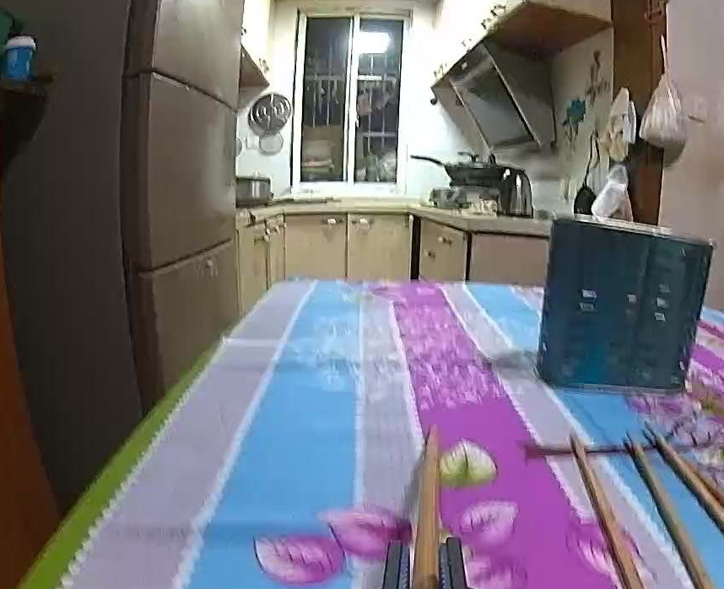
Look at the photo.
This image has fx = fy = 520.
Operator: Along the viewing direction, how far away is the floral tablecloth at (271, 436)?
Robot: ~0.325 metres.
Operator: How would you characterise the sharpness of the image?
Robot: Somewhat soft and grainy
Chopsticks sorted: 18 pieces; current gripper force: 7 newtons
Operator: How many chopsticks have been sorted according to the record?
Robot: 18 pieces
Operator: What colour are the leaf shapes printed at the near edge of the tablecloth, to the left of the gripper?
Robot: The leaf shapes are pinkish purple.
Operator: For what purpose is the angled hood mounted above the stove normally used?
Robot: Extracting cooking smoke and fumes
